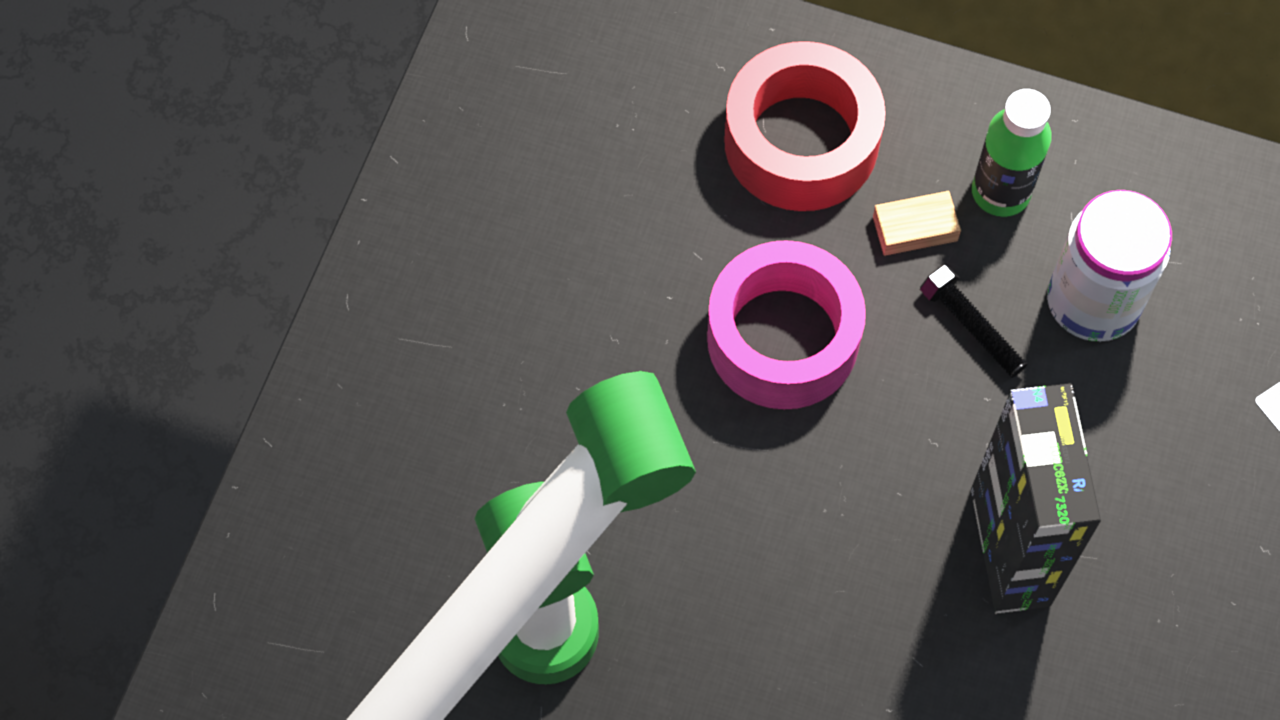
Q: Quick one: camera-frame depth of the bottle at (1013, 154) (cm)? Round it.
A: 155 centimetres.
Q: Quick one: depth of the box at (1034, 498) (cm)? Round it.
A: 136 centimetres.
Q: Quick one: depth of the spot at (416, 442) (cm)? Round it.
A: 156 centimetres.
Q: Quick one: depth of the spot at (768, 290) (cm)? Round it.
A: 161 centimetres.
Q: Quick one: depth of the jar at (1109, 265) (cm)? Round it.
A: 149 centimetres.
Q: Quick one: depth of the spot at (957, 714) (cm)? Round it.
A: 149 centimetres.
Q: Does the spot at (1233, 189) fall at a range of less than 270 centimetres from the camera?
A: Yep.
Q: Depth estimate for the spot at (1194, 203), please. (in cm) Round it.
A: 164 centimetres.
